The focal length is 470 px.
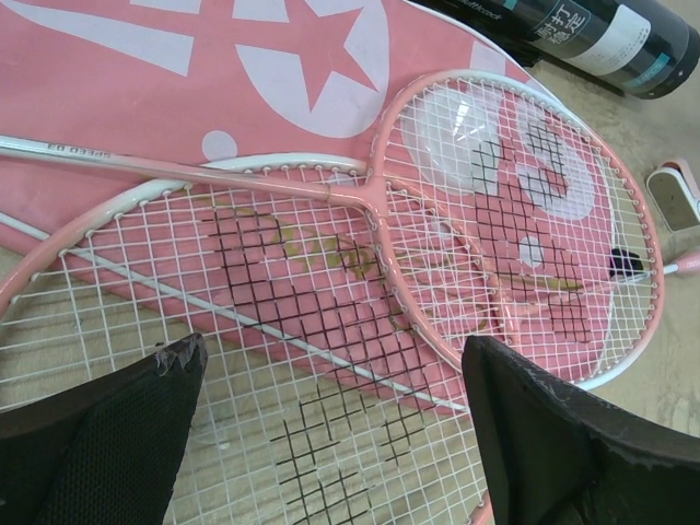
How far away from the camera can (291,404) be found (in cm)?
21.0

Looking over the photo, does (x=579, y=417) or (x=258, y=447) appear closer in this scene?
(x=579, y=417)

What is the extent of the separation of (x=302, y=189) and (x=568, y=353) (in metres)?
0.19

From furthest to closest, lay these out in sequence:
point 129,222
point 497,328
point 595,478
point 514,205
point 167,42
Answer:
point 514,205 → point 497,328 → point 167,42 → point 129,222 → point 595,478

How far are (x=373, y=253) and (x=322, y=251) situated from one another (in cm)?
2.8

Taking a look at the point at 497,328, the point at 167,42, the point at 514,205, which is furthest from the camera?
the point at 514,205

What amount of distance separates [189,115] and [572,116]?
0.879 feet

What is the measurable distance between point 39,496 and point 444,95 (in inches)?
10.52

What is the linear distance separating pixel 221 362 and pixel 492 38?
27.5cm

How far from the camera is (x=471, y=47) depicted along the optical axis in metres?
0.29

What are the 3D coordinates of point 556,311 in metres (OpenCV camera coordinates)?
(0.131, 0.031, 0.292)

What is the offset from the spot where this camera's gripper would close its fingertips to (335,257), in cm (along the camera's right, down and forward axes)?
(-0.5, -2.9, 7.3)

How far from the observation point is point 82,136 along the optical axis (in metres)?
0.18

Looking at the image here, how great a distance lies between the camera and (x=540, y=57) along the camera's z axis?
34.0 cm

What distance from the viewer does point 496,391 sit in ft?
0.41

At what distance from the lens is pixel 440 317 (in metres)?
0.24

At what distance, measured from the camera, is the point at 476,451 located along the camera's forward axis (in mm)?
254

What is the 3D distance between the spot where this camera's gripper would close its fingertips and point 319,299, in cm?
6.6

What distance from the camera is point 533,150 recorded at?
0.31 m

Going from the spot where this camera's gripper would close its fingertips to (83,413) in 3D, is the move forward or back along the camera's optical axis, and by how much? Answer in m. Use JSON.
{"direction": "back", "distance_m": 0.062}

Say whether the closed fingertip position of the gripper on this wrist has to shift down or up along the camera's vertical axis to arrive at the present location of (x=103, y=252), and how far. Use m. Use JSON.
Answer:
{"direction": "up", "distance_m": 0.030}

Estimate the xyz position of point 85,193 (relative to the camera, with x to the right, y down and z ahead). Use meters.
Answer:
(-0.099, -0.026, 0.179)

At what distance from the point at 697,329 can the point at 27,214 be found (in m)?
0.50

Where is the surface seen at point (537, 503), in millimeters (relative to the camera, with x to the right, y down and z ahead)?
(38, 49, 93)

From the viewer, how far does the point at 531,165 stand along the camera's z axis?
0.31 meters

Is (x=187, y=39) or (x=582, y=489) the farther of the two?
(x=187, y=39)
